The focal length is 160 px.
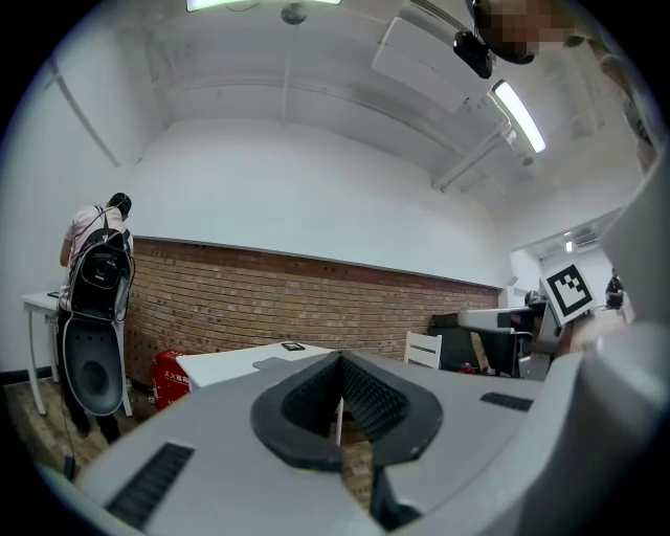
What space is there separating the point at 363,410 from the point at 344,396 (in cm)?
2.4

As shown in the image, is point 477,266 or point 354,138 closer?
point 354,138

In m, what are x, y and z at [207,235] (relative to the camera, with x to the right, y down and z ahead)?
(-1.006, -0.272, 1.025)

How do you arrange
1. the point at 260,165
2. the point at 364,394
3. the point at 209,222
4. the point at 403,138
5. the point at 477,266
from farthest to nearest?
the point at 477,266
the point at 403,138
the point at 260,165
the point at 209,222
the point at 364,394

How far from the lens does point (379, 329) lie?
1.38 metres

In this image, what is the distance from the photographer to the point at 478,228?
2.10 m

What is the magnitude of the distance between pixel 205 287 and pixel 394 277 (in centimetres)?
171.0

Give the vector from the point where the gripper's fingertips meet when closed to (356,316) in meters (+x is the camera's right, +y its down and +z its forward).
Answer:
(0.168, 0.361, 1.241)

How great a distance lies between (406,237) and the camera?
1.55m

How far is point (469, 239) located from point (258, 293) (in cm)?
278.9

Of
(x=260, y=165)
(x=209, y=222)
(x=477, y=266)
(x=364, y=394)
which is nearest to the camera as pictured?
(x=364, y=394)

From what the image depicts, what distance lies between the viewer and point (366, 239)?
1.40m

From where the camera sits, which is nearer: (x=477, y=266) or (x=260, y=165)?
(x=260, y=165)

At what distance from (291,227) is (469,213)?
109.91 inches

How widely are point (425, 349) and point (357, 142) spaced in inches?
94.08

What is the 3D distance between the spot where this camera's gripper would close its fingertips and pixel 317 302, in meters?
1.21

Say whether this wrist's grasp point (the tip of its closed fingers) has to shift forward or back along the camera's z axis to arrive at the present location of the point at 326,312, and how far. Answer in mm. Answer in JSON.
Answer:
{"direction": "forward", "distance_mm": 1178}

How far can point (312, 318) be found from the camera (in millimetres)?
1246

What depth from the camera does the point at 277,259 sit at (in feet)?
4.20

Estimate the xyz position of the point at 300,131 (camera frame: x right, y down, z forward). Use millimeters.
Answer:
(-419, -1641, 1496)

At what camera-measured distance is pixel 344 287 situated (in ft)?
4.54

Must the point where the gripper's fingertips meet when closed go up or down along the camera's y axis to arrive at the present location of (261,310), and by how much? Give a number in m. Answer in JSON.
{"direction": "down", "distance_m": 0.266}

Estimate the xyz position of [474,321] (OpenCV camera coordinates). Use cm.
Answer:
(19.2, 7.3, 17.2)

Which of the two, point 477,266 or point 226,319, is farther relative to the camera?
point 477,266

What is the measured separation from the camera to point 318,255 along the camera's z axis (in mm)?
1242

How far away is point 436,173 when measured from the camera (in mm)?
2010

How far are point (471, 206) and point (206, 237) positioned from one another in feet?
12.09
